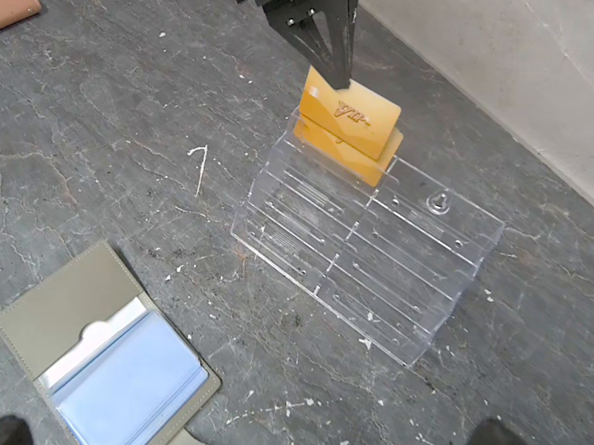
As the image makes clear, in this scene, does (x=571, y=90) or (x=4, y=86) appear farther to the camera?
(x=571, y=90)

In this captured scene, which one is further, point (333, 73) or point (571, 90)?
point (571, 90)

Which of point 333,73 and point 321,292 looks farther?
point 321,292

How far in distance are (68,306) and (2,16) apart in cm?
39.2

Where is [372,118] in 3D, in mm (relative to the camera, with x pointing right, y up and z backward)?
(61, 83, -377)

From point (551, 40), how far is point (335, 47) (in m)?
0.353

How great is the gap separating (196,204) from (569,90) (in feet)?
1.509

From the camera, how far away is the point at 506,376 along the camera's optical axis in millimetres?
430

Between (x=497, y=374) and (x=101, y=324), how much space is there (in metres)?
0.347

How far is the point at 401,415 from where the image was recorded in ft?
1.281

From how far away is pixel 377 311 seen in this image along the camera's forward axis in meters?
0.433

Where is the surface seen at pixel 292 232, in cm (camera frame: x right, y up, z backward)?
(-0.8, -0.8, -45.7)

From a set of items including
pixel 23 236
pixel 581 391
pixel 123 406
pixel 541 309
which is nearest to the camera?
pixel 123 406

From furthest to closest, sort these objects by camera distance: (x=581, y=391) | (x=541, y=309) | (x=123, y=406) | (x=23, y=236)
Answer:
(x=541, y=309), (x=581, y=391), (x=23, y=236), (x=123, y=406)

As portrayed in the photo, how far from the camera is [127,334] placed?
14.29 inches

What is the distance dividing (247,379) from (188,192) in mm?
185

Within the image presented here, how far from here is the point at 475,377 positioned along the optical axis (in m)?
0.423

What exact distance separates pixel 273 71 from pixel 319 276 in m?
0.286

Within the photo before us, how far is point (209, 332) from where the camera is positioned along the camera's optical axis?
388mm

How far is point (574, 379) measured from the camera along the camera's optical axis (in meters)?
0.444

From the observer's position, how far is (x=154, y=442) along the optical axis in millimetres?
334

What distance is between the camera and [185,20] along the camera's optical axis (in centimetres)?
61.0

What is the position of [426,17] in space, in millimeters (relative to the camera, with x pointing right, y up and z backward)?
(188, 285, -663)
